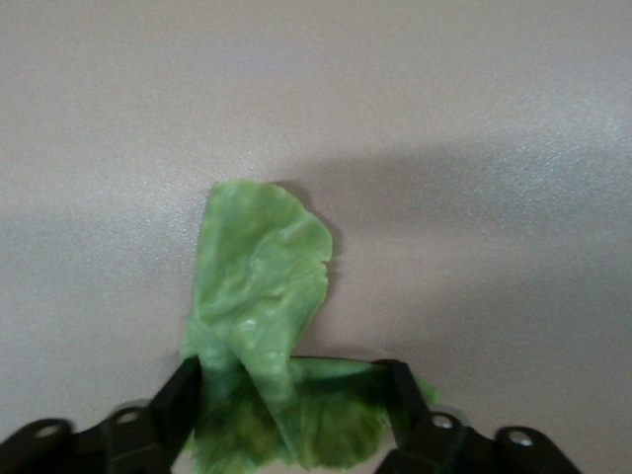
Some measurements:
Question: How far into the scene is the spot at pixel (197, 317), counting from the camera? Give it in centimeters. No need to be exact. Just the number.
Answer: 13

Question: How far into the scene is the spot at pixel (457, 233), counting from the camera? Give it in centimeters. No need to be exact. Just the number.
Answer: 14

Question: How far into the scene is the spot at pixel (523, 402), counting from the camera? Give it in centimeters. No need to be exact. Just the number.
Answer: 15

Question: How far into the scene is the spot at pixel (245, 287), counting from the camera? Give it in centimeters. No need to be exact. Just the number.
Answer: 13

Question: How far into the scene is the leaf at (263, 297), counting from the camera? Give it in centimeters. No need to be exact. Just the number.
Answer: 13

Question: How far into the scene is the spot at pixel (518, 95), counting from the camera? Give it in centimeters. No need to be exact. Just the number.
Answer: 14

